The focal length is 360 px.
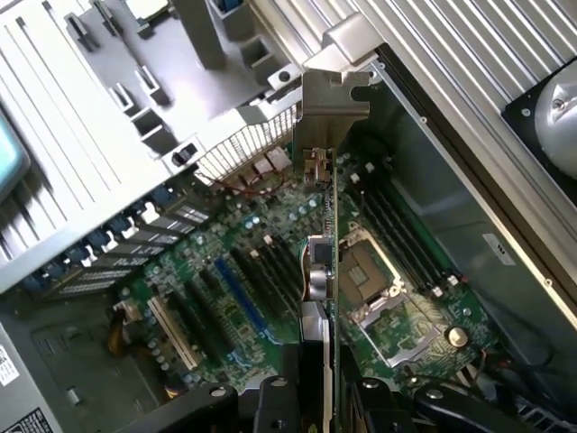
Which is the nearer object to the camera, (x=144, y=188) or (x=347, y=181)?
(x=144, y=188)

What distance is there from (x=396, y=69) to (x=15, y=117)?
0.468 metres

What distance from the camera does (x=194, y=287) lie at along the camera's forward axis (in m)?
0.388

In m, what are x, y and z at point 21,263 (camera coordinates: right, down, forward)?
(-0.188, 0.030, 0.247)

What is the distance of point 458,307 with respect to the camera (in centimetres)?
37.9

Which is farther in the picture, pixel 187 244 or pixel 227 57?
pixel 227 57

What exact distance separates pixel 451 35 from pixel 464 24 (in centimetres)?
2.3

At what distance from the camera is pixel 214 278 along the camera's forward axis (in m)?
0.390

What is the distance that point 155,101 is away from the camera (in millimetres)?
427

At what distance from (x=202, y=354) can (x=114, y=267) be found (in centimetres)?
13.2

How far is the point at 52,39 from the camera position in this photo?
17.92 inches

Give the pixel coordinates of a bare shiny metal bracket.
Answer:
(335,106)

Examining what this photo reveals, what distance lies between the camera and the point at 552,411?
338 millimetres

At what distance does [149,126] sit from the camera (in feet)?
1.338

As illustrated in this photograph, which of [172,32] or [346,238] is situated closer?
[346,238]

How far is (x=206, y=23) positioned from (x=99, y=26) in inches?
6.98

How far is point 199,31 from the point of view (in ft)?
1.207

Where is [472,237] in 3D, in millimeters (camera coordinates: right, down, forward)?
(159, 15, 303)
